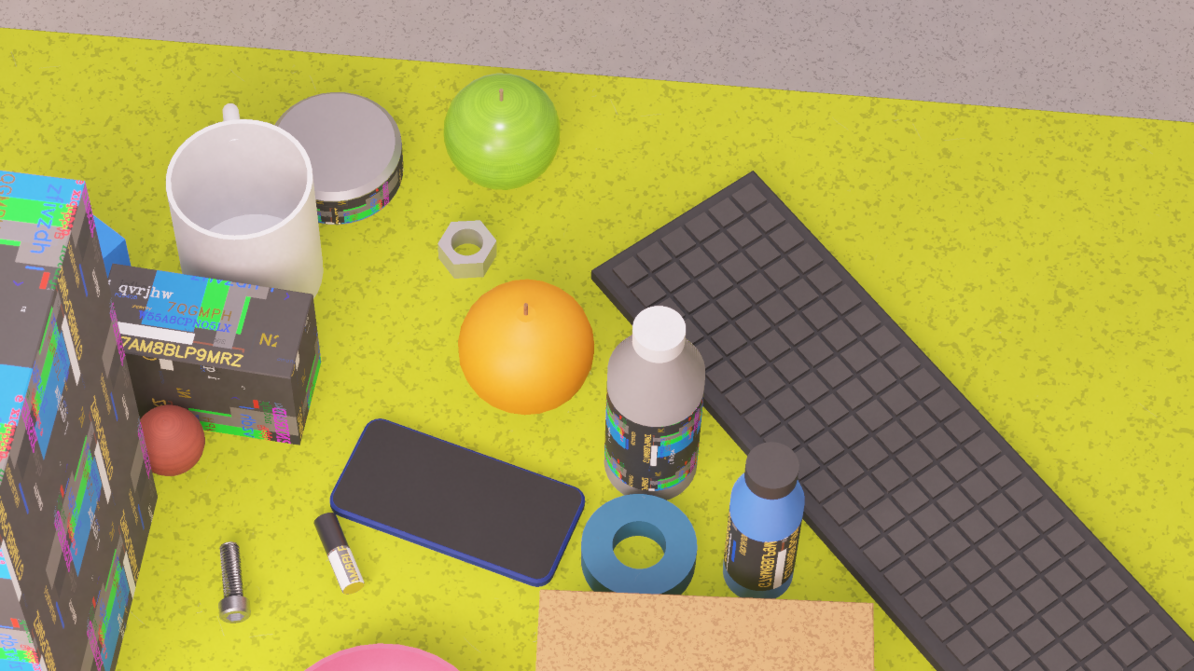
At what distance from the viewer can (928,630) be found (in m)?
1.730

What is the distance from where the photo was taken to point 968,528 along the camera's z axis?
176.2 centimetres

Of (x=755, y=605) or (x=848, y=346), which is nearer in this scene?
(x=755, y=605)

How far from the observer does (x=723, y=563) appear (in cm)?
175.8

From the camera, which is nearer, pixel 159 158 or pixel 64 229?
pixel 64 229

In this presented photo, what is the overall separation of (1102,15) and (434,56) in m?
0.678

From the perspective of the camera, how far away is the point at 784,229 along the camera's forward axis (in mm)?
1873

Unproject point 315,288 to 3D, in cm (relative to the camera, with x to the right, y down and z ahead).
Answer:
(-17.6, -3.0, 185.6)

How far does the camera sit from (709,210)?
6.167ft

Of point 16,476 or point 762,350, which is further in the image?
point 762,350

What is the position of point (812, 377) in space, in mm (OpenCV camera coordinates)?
(132, 26, 1816)

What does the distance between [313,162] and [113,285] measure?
171mm

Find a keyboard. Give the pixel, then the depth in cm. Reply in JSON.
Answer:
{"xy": [888, 450], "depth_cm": 179.2}

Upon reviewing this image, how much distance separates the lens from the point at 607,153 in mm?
1922

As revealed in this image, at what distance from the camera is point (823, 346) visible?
5.997ft

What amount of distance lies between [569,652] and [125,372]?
0.295 meters

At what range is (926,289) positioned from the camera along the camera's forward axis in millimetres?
1871

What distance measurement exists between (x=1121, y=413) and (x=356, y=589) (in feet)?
1.584
